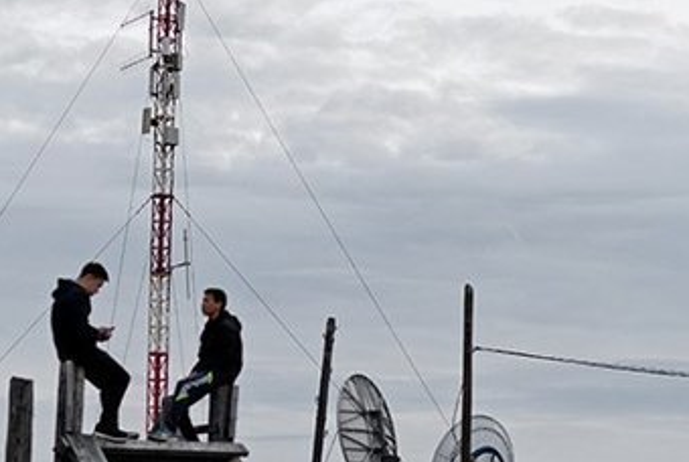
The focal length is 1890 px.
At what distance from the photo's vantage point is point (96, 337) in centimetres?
1476

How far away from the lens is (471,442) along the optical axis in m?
24.4

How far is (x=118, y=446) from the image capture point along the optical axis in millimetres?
14195

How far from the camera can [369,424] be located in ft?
84.2

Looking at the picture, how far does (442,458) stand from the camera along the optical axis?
25.9 meters

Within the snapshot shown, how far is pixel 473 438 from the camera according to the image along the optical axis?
1020 inches

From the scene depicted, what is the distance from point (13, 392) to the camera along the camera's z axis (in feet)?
48.5

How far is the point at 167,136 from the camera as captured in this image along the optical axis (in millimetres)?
29204

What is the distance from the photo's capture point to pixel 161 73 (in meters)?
29.5
